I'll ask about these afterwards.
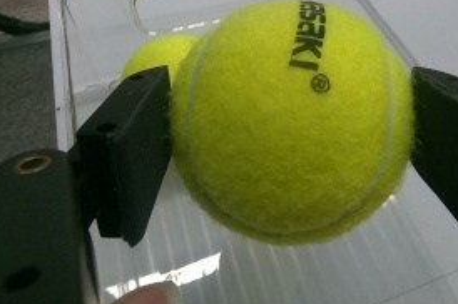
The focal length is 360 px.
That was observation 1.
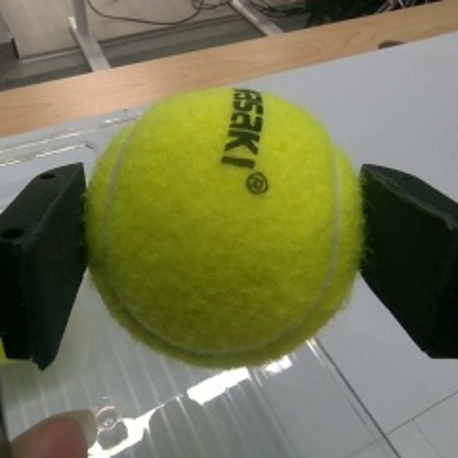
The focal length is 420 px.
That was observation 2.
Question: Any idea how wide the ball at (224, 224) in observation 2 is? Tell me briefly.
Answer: About 6.6 centimeters, judging by the image.

